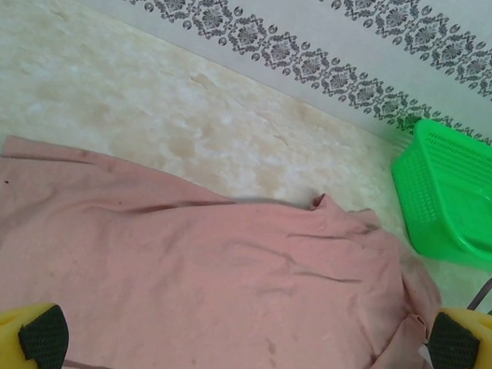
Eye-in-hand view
1. how far r the fingers from the pink fabric near column 204, row 301
Measure in cm.
31.9cm
